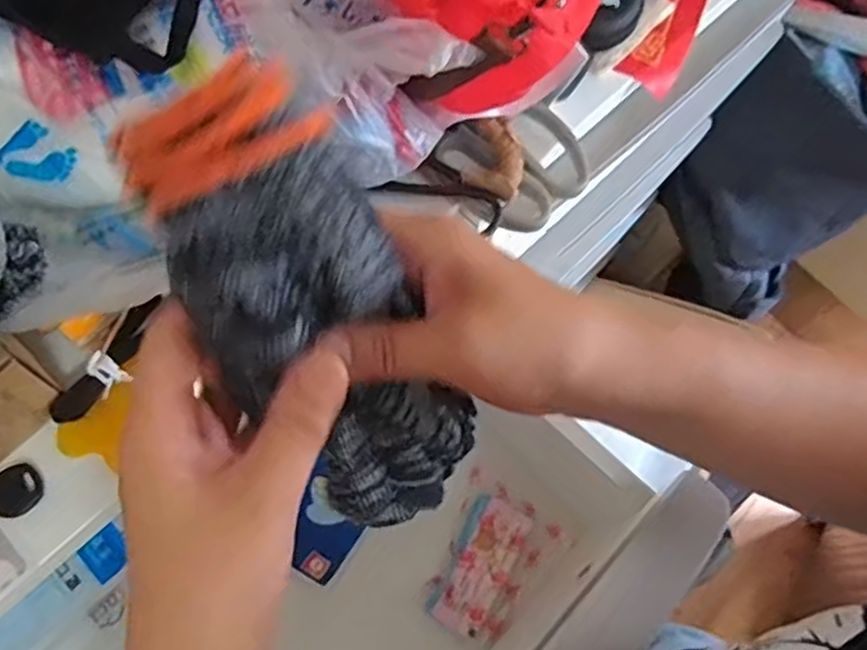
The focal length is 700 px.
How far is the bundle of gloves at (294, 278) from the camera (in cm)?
23.8
